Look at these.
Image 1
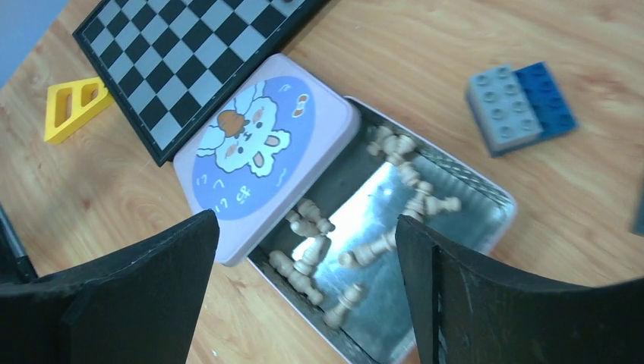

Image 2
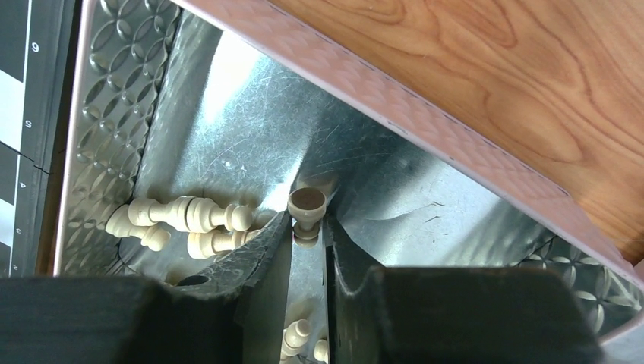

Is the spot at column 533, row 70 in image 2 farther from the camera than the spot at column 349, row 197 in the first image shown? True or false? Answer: False.
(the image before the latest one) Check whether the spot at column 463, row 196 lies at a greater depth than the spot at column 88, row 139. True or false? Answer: False.
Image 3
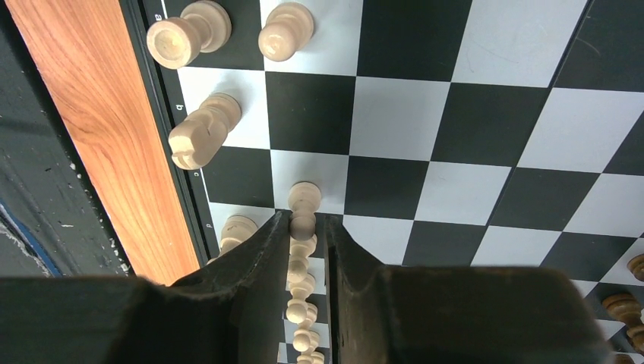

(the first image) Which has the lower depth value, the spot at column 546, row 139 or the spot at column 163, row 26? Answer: The spot at column 546, row 139.
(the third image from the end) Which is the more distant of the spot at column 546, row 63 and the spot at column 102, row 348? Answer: The spot at column 546, row 63.
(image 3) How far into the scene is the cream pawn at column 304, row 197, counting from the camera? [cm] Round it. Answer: 15 centimeters.
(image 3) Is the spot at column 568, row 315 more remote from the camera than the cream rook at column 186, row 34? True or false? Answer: False.
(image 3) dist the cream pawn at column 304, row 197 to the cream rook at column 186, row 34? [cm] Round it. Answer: 8 centimeters.
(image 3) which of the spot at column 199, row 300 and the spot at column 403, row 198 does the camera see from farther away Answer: The spot at column 403, row 198.
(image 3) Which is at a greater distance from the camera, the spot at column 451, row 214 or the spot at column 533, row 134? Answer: The spot at column 451, row 214.
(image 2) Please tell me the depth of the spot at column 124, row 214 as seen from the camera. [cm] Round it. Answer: 16 centimeters.
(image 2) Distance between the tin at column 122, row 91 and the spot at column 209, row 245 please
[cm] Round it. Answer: 8 centimeters.
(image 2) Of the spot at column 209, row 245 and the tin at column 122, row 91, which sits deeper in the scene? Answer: The spot at column 209, row 245.
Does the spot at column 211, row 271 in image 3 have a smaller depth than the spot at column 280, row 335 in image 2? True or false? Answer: True.
